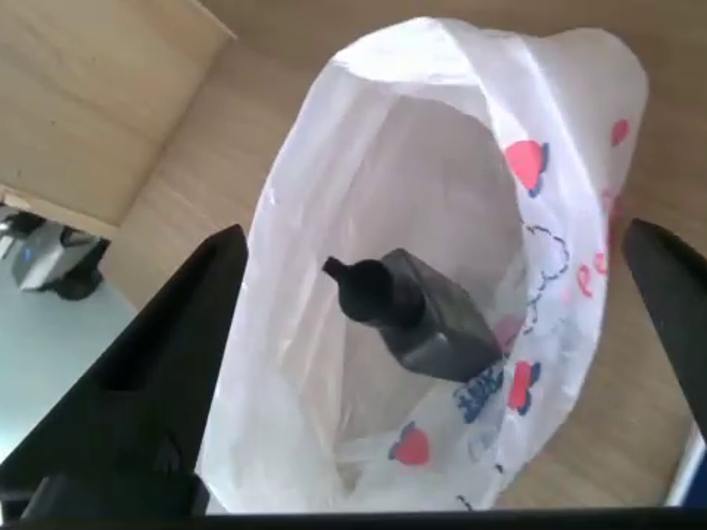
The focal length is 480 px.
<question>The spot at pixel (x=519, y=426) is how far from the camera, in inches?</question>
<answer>9.9 inches</answer>
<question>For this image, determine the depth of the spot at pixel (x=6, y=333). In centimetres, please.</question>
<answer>209.1 centimetres</answer>
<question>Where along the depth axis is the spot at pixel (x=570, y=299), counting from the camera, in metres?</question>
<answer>0.239 metres</answer>
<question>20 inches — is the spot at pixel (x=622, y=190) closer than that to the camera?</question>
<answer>yep</answer>
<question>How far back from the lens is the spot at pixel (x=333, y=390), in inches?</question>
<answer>14.6 inches</answer>
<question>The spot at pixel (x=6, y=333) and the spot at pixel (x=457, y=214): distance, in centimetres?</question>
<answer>231.2 centimetres</answer>
